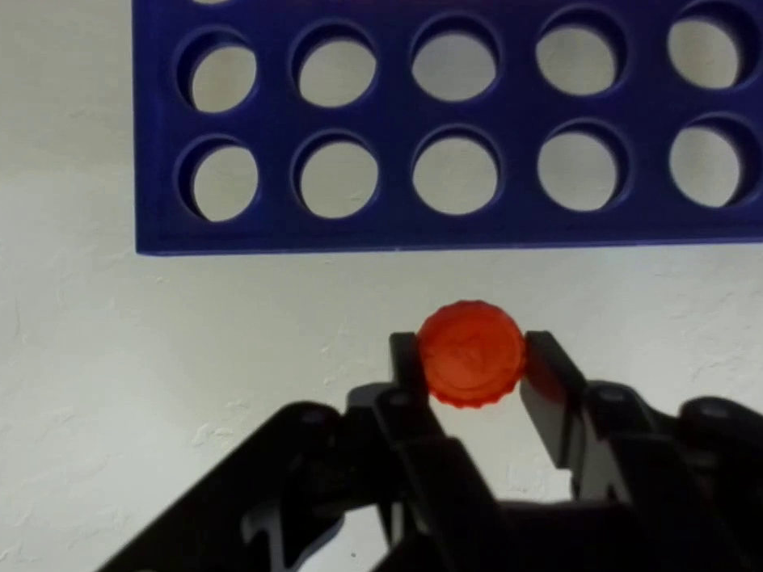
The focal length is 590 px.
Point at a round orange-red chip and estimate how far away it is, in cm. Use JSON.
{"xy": [470, 336], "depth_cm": 15.8}
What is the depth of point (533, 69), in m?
0.166
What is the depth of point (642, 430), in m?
0.113
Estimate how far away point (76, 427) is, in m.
0.311
